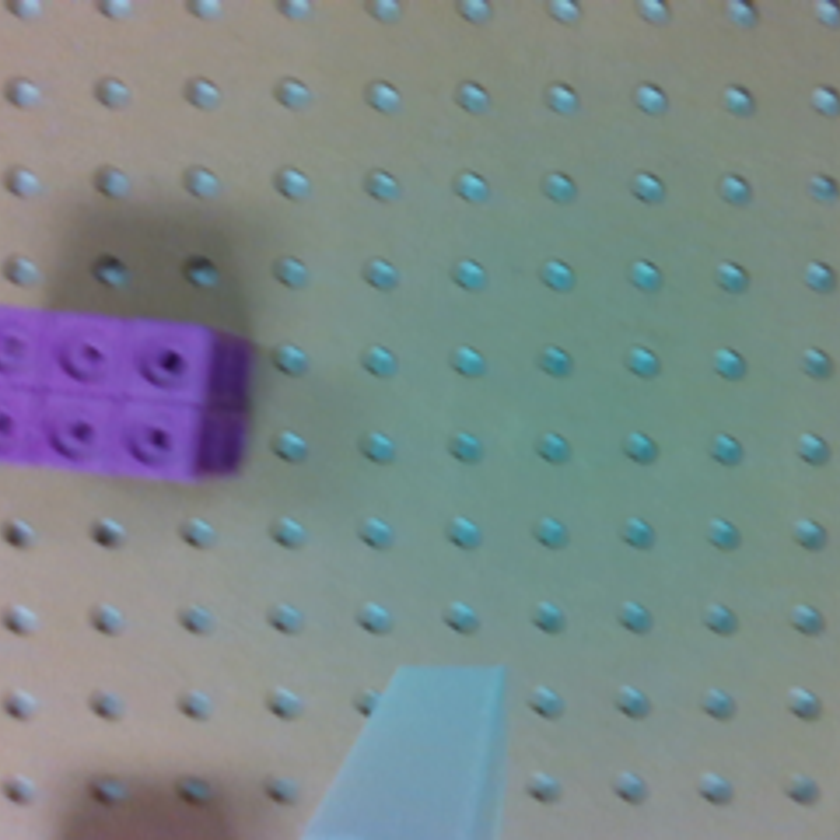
Prompt: Give your best guess for how wide the purple brick at 85,358 is.
[A] 29mm
[B] 18mm
Response: [B]

Prompt: At what distance from the camera does the purple brick at 85,358 appear?
[A] 527mm
[B] 273mm
Response: [B]

